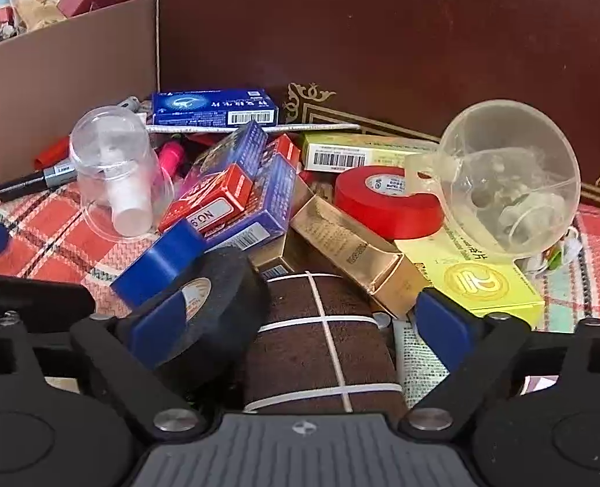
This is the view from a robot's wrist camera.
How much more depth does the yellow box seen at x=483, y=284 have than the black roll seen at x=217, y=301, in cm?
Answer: ~2.8 cm.
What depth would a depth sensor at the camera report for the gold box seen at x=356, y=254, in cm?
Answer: ~20.0 cm.
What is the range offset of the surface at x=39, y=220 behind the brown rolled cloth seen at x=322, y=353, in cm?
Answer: ~11.0 cm.
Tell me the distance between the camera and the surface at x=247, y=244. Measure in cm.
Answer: ~24.4 cm.
